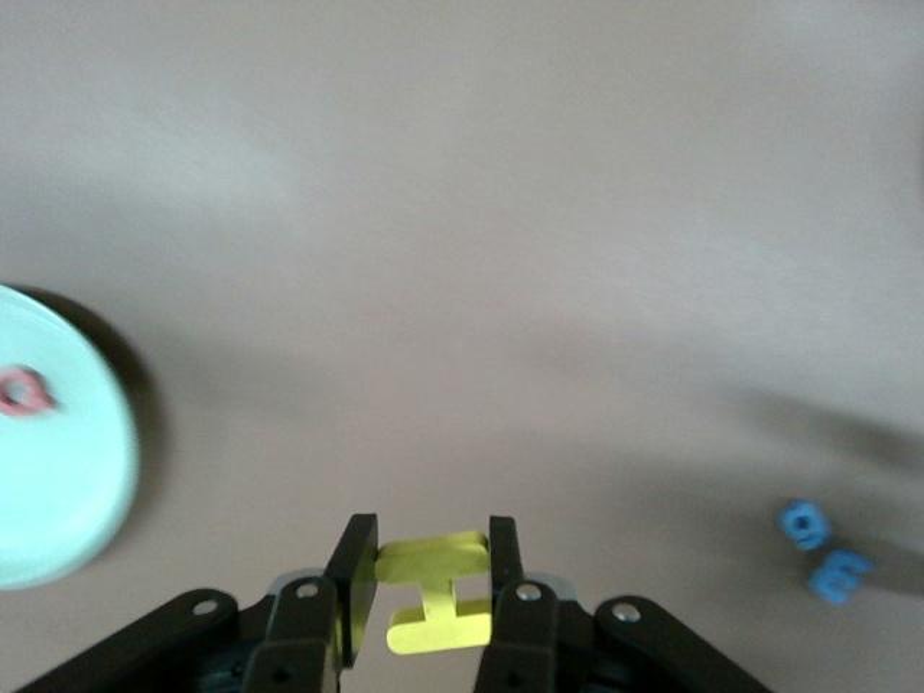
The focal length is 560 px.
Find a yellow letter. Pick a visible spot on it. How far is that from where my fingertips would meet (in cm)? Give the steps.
Where the fingertips would meet: at (431, 564), depth ≈ 16.4 cm
Yellow letter: at (433, 592), depth ≈ 14.7 cm
Forward = object depth - fingertip depth = 14.7 - 16.4 = -1.7 cm
Right of the fingertips ≈ 0.2 cm
Down from the fingertips ≈ 0.1 cm
Distance = sqrt(forward^2 + right^2 + down^2) = sqrt((-1.7)^2 + 0.2^2 + 0.1^2) = 1.7 cm
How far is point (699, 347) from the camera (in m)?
0.371
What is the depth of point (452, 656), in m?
0.401
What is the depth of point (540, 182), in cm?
35.3
